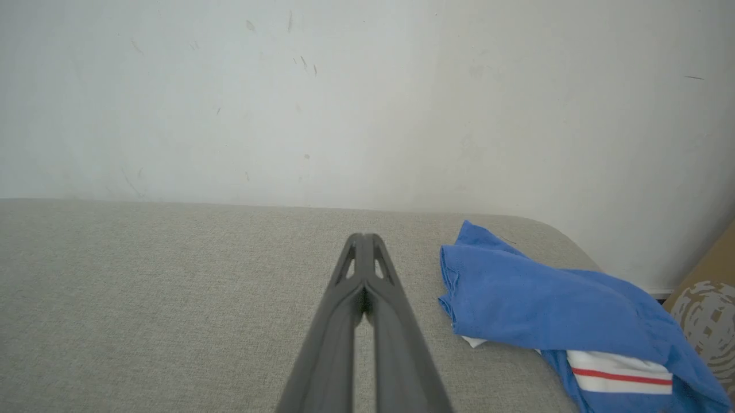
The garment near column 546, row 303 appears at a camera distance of 244 mm.
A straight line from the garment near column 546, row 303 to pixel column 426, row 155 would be 346 mm long.
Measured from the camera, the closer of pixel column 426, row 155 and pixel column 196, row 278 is pixel column 196, row 278.
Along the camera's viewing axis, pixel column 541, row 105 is 483 mm out.
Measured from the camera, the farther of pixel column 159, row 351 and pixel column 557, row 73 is pixel column 557, row 73.
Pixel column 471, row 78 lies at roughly 465 mm from the camera.
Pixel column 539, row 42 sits 435 mm from the camera.
